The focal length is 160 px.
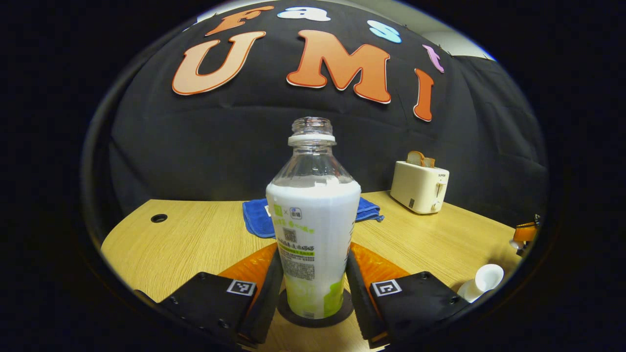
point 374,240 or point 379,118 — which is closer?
point 374,240

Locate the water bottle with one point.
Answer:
(313, 230)

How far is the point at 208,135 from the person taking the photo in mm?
164

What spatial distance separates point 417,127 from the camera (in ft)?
0.83

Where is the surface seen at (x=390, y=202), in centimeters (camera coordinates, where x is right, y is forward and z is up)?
(12.5, 22.7, -4.3)

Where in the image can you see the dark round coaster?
[316, 322]

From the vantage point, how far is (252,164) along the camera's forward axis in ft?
0.64

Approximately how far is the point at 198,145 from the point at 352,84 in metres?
0.24

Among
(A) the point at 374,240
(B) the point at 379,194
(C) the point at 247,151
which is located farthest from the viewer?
(B) the point at 379,194

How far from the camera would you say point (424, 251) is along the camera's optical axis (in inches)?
4.32

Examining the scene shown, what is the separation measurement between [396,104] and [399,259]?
268 mm

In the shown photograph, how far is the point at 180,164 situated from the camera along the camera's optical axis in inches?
6.37

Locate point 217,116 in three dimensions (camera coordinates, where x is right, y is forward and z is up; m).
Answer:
(-0.121, 0.159, 0.089)

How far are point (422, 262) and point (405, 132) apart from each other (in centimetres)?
25.0

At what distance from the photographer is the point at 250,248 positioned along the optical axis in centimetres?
11.1

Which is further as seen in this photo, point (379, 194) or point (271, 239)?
point (379, 194)

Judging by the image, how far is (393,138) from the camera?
241 mm

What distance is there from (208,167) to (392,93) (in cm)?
32.1

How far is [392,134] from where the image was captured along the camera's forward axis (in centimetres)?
23.7
